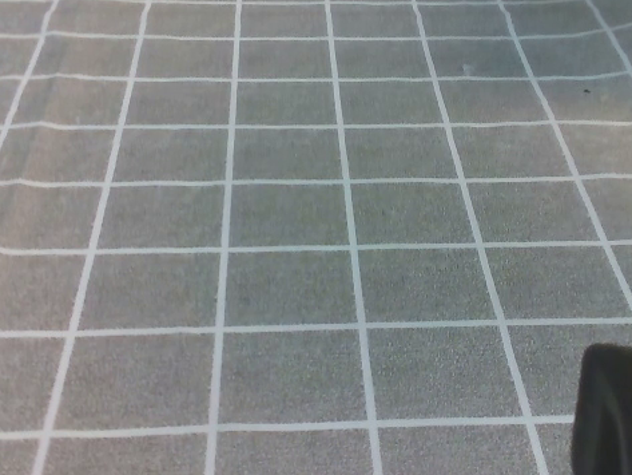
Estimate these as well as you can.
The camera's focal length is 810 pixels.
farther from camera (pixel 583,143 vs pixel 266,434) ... Pixel 583,143.
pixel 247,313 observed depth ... 27 centimeters.
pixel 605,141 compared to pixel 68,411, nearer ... Pixel 68,411.
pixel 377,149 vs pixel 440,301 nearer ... Pixel 440,301.
